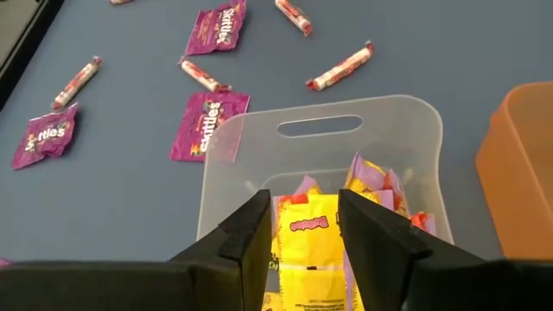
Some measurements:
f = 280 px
Find the distance between pixel column 461, row 101 and the yellow packet at column 308, row 238.
(a) 400 mm
(b) 1880 mm
(c) 867 mm
(d) 184 mm
d
So how far away from us is pixel column 93, row 27 in this picture?
(a) 191 mm
(b) 424 mm
(c) 285 mm
(d) 128 mm
b
the depth at the yellow packet at column 308, row 238?
(a) 176 mm
(b) 268 mm
a
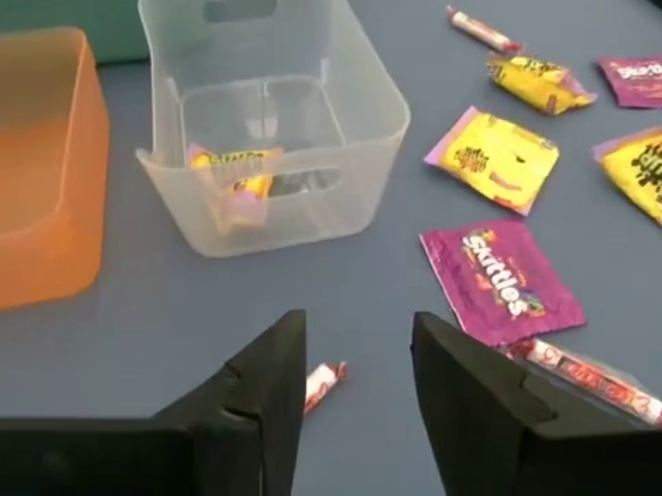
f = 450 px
Find the distance between pixel column 111, row 182 and the pink-and-white stick at column 320, row 383.
(a) 439 mm
(b) 208 mm
b
So how far away from us is the pink-and-white stick at column 320, row 383 in this picture?
(a) 129 mm
(b) 372 mm
(c) 219 mm
c
the depth at pixel column 97, row 127?
(a) 297 mm
(b) 194 mm
a
